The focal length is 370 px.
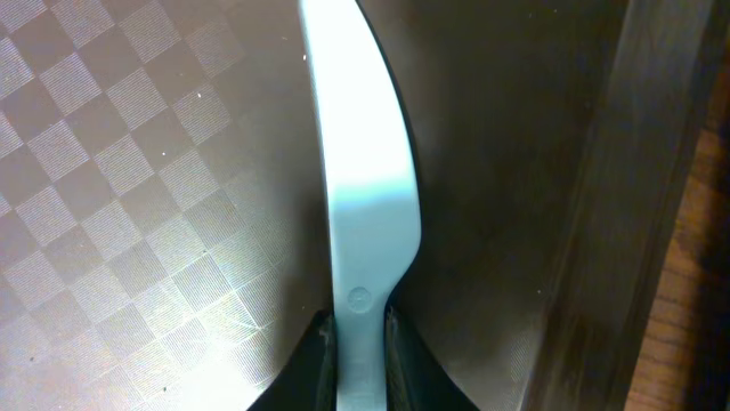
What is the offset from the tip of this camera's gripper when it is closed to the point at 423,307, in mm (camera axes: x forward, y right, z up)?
(4, 17, 7)

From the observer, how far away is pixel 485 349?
0.099 m

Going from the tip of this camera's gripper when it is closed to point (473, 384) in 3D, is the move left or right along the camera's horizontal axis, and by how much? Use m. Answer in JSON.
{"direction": "right", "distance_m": 0.031}

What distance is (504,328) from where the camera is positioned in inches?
3.90

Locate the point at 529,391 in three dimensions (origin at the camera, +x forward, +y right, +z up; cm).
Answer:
(10.0, 4.6, -5.1)

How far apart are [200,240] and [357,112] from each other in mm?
53

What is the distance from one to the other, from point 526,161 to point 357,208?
0.153 ft

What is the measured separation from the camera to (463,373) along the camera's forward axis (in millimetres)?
99

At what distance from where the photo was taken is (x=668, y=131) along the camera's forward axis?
96 millimetres

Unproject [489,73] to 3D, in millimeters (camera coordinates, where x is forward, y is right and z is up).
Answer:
(97, 34, 34)

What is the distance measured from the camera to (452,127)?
0.097 m

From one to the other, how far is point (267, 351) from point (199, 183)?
0.048m

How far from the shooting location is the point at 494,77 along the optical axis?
0.097m

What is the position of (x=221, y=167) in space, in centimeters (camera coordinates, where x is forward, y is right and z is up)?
(9.8, -3.7, 1.0)

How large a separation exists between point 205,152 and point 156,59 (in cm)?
2.7

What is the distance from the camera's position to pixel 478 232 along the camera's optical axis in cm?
9.8

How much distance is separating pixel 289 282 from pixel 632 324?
92 millimetres

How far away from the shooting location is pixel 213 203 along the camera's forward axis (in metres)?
0.098

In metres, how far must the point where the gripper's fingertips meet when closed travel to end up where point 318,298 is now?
0.015

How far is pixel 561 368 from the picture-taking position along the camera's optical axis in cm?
9.9

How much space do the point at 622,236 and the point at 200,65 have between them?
0.120m
